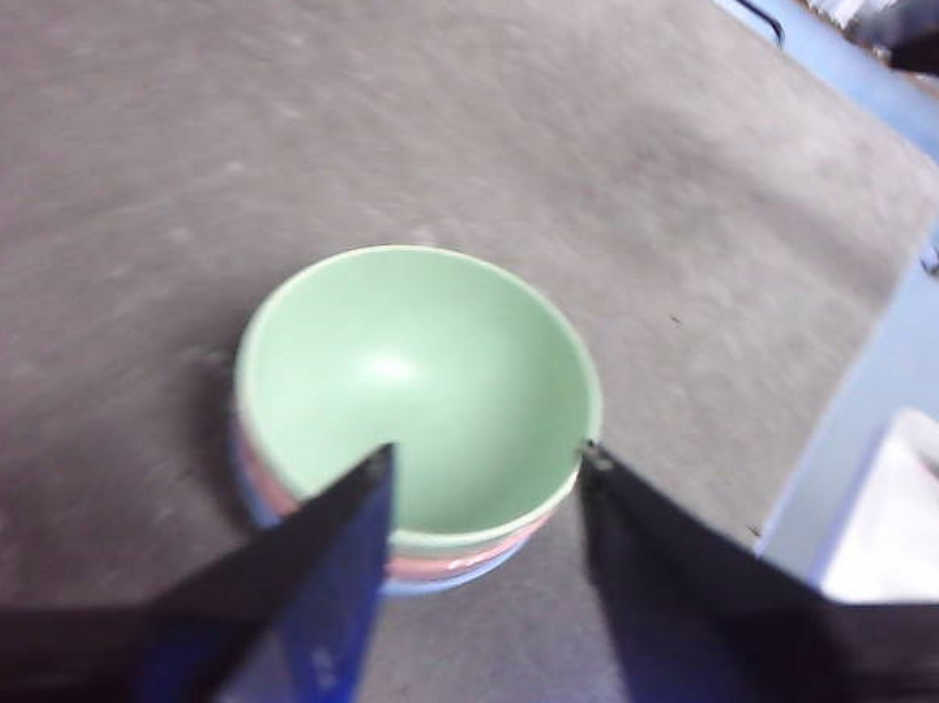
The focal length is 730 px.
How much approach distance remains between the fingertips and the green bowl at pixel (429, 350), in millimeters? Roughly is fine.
Along where the gripper points, the separation between its tips and the green bowl at pixel (429, 350) is 191 millimeters.
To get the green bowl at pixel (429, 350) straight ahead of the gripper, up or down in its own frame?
To aim directly at the green bowl at pixel (429, 350), the end effector must shift, in its own frame, down.
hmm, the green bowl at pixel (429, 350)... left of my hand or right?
The green bowl at pixel (429, 350) is positioned to the gripper's left.
